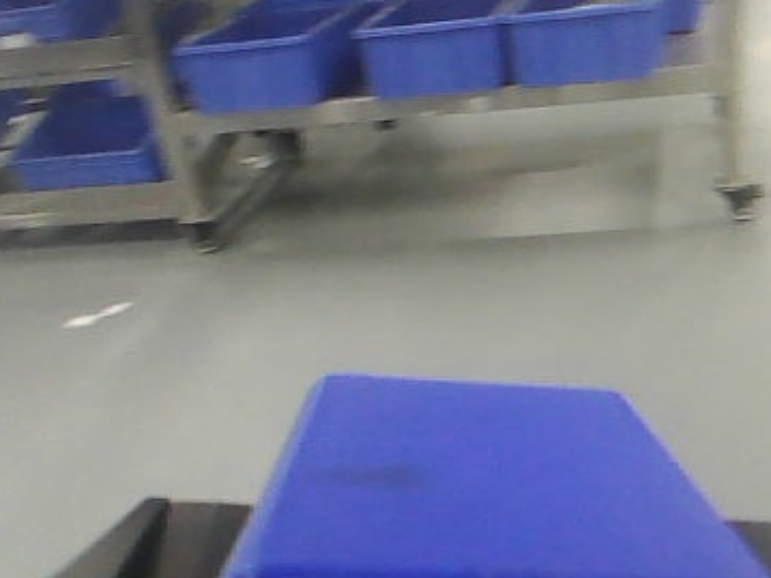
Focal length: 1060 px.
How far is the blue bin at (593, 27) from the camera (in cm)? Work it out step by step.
Physical span ≈ 32.3 cm
Edge pixels: (507, 33), (661, 23)
Span in pixels = √((661 − 507)² + (33 − 23)²) = 154 px
Distance from the camera = focal length × physical span / span in pixels = 1060 × 32.3 / 154 = 222.3 cm
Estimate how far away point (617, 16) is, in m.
2.225
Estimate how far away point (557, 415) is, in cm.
11.9
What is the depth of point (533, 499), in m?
0.097
